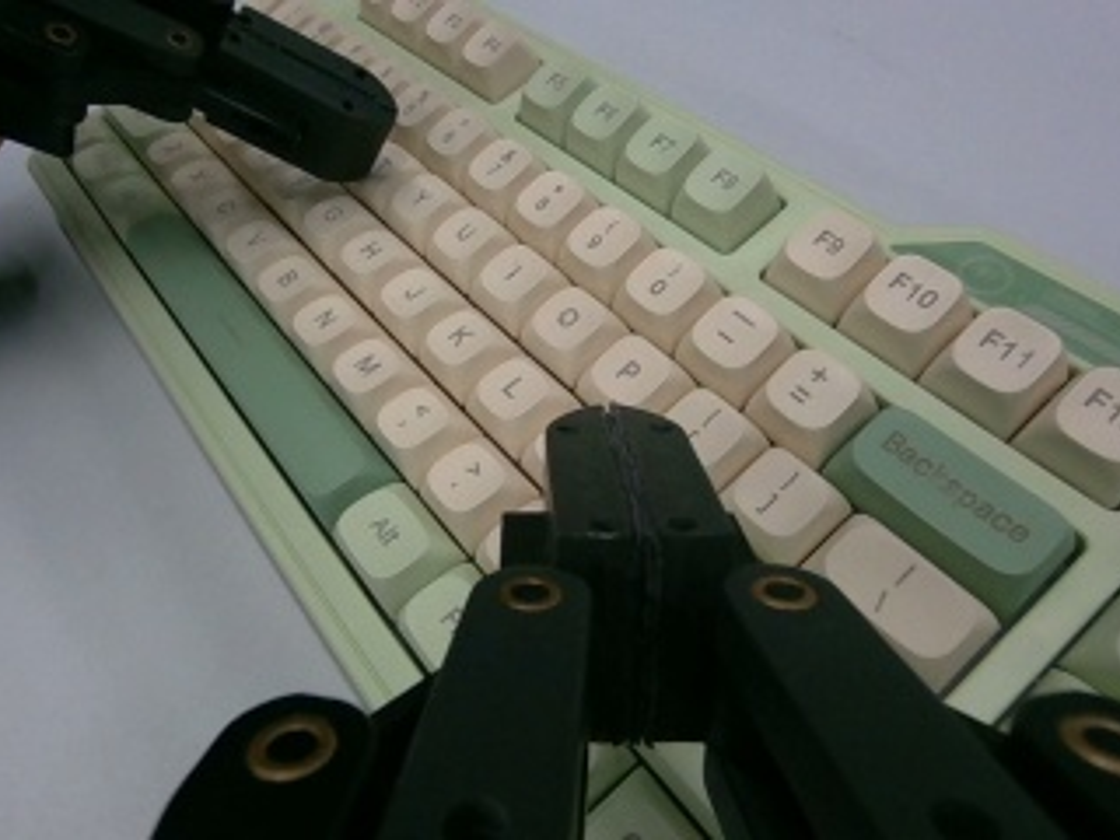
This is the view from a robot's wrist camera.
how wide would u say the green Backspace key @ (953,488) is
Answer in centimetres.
1.7 cm
